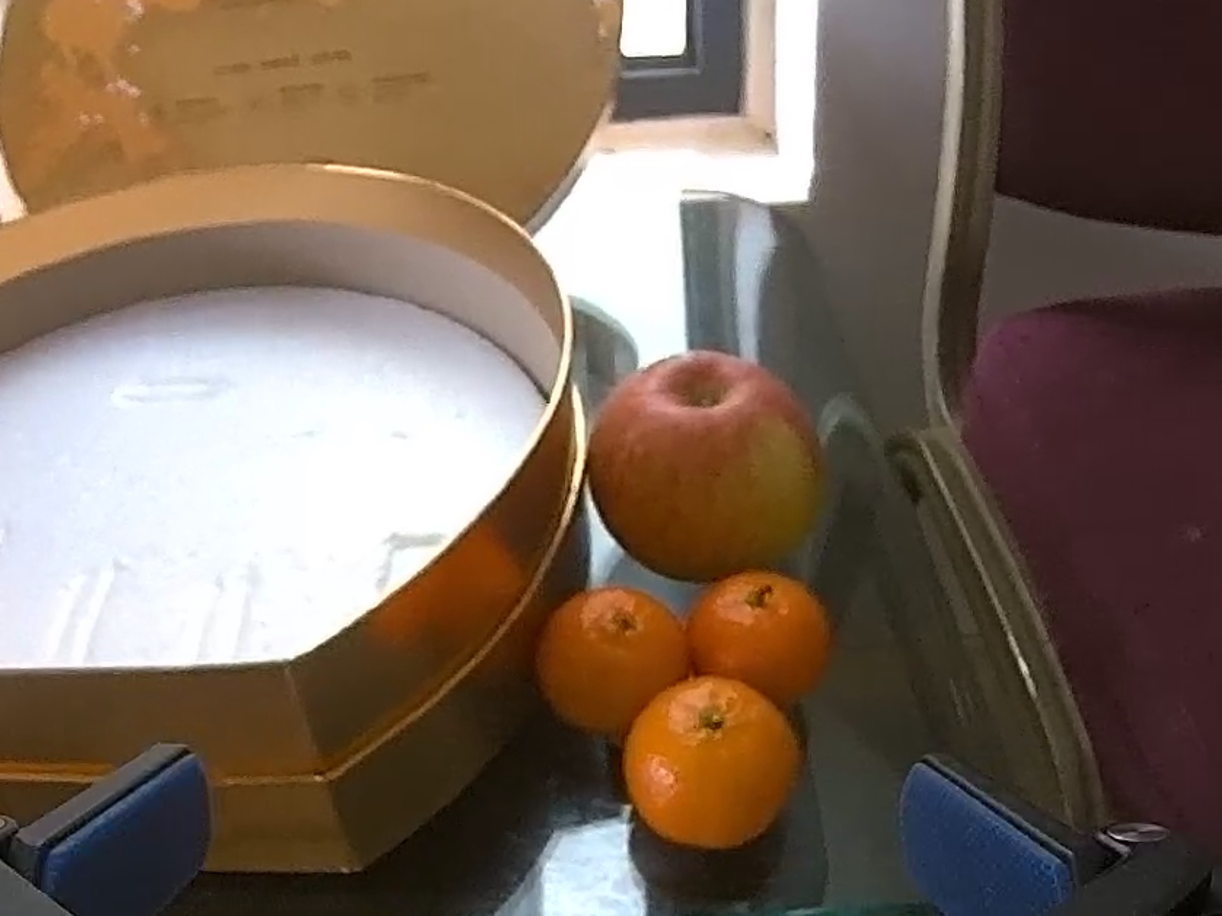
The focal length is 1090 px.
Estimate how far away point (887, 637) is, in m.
0.37
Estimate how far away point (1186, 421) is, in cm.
43.1
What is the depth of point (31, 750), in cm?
25.8
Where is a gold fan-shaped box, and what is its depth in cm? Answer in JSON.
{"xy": [318, 34], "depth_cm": 53.1}
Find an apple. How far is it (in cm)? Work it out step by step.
Position in the image: (707, 474)
Edge pixels: (593, 494), (815, 436)
Span in pixels = √((815 − 593)² + (494 − 436)²) = 229 px
Actual span ≈ 7.7 cm
Depth = focal length × actual span / span in pixels = 1090 × 7.7 / 229 = 36.7 cm
